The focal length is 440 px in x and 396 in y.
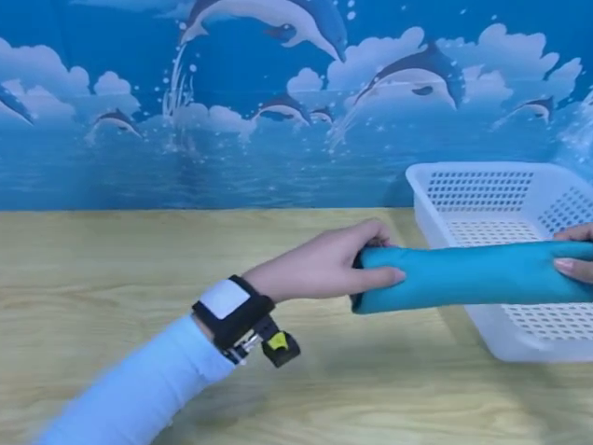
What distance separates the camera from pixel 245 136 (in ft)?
1.999

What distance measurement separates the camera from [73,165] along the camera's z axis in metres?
0.610

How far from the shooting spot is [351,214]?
781 millimetres

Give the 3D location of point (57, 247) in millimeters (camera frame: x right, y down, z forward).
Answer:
(-365, 46, 633)

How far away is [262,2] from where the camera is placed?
0.463 m

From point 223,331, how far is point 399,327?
1.060 feet

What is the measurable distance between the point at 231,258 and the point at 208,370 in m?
0.303

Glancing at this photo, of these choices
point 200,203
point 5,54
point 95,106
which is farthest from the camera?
point 200,203

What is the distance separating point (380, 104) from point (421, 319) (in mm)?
321

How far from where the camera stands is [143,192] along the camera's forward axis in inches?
27.39

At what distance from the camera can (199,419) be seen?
1.609 feet

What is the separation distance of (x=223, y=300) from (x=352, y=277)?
113 millimetres

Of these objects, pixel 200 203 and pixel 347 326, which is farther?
pixel 200 203

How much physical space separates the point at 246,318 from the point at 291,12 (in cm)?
36.2

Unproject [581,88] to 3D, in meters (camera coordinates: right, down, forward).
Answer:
(0.385, -0.207, 0.675)

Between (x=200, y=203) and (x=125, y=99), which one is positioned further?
(x=200, y=203)

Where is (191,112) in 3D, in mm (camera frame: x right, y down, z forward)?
(-140, -164, 572)

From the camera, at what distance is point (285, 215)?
29.52 inches

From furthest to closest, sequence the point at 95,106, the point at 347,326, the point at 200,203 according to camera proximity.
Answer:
the point at 200,203, the point at 347,326, the point at 95,106

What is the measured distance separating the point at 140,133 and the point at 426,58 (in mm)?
388

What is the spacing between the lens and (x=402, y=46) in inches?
21.64

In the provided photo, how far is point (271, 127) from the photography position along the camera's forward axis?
1.986 feet
